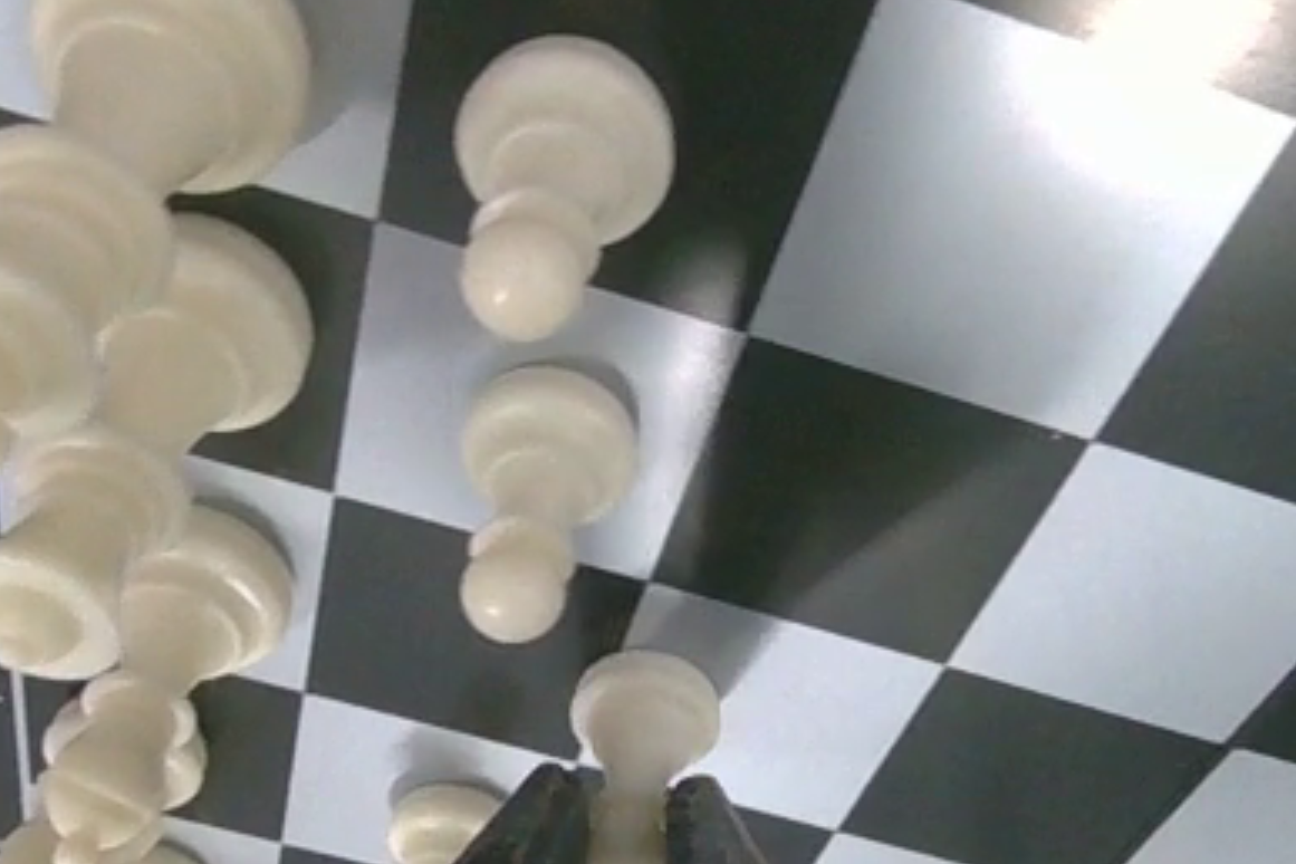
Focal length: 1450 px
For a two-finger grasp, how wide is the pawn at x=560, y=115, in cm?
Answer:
Maybe 1.5 centimeters.
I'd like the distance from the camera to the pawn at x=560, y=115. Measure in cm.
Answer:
10.2 centimeters.
